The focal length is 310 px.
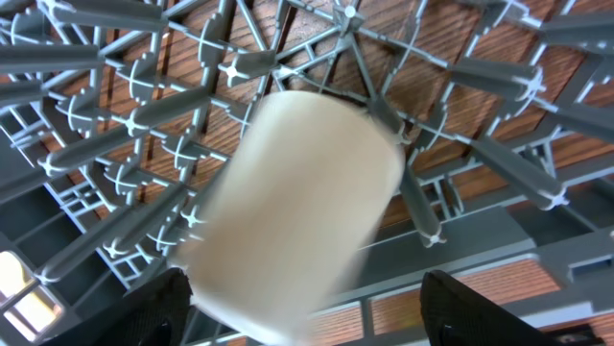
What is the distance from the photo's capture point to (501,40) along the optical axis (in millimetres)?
183

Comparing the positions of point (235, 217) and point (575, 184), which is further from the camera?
point (575, 184)

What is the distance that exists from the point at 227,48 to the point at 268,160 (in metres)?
0.10

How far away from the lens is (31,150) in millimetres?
236

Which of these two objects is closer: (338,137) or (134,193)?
(338,137)

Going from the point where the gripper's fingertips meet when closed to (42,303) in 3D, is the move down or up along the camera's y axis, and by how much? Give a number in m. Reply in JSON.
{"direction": "down", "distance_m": 0.057}

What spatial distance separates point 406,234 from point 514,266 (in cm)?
10.6

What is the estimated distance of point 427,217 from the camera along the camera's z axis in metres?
0.15

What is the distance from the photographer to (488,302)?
0.229 ft

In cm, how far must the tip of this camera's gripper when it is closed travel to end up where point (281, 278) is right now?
2.4

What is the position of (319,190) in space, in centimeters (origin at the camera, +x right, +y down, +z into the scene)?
(0.6, 0.8, 12.2)

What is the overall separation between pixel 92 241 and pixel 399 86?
22.9cm

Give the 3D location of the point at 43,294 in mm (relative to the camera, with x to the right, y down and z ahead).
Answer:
(-183, 87, 217)

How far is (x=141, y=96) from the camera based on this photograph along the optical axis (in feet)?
0.67

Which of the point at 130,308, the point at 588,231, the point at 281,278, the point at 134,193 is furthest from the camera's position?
the point at 134,193

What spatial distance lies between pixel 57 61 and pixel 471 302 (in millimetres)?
225

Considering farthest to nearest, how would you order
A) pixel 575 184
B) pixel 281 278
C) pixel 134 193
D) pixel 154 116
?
pixel 134 193
pixel 575 184
pixel 154 116
pixel 281 278

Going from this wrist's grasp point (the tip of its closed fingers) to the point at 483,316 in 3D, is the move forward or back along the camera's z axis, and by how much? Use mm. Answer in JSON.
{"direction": "back", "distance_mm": 31}

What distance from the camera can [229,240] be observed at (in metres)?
0.12

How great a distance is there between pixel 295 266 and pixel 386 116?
0.10 meters

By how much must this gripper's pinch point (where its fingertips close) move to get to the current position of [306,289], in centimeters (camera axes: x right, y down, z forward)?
(0.1, 1.0, 2.4)

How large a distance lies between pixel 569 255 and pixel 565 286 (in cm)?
2.2

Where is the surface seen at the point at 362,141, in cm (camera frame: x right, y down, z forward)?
(2.4, -1.2, 12.7)

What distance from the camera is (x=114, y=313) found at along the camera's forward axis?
0.06 m

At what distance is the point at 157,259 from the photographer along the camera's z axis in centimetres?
25.9

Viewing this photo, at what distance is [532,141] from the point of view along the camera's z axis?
7.77 inches

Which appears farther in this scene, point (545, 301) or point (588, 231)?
point (588, 231)
